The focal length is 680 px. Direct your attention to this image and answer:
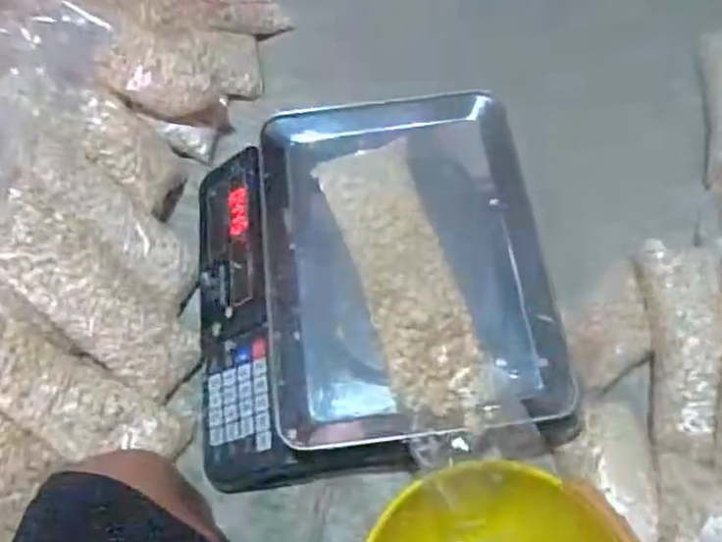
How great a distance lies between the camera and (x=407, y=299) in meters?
0.560

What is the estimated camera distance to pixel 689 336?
61.8 centimetres

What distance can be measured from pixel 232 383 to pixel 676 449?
1.294 feet

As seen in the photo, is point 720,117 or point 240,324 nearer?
point 240,324

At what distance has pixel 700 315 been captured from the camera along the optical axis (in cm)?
62.1

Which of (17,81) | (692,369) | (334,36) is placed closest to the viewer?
(692,369)

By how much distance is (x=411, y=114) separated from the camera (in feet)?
2.271

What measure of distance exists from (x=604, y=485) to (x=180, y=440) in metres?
0.383

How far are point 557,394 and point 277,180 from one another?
32.3 cm

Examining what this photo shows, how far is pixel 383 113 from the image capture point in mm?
696

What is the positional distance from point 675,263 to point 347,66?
1.573 feet

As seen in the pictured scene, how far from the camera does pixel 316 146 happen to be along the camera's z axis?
2.226 feet

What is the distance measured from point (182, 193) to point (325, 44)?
277 mm

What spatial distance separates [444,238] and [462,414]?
0.174m

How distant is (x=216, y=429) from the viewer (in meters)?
0.627

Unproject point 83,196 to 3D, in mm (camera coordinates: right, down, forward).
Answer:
(-271, -72, 669)

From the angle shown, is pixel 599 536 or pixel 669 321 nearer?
pixel 599 536

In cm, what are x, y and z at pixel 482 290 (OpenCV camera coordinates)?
(10.8, 1.7, 60.7)

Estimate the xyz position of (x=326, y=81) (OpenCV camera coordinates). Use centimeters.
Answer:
(-4.6, -24.8, 90.0)

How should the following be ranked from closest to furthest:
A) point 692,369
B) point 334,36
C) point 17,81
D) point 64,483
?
point 64,483
point 692,369
point 17,81
point 334,36

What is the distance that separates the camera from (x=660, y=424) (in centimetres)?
61.1

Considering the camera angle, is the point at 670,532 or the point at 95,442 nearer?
the point at 670,532

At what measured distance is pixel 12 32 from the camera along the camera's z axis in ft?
2.469
